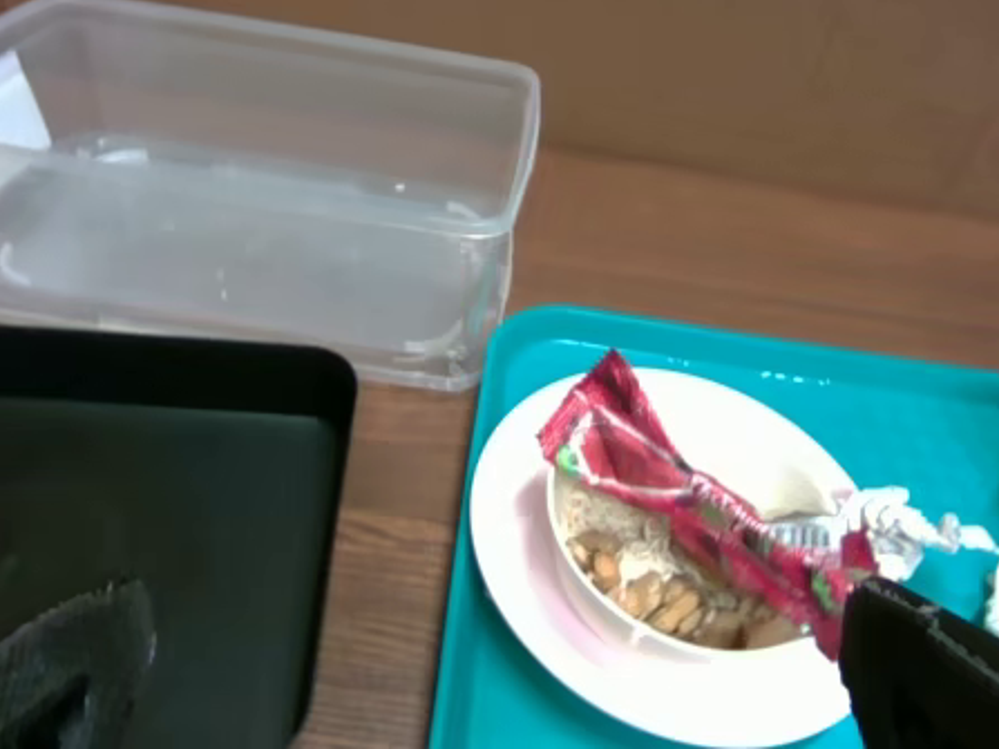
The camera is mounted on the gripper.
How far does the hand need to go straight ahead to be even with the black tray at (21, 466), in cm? 19.7
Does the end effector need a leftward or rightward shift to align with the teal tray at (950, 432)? right
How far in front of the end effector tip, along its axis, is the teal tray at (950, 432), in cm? 28.1
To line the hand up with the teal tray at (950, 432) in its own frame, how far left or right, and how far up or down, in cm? 26.0 right; 15.4 down
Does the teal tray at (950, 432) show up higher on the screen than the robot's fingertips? yes
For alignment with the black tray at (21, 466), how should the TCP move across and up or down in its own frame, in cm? 21.5 left; 11.9 down
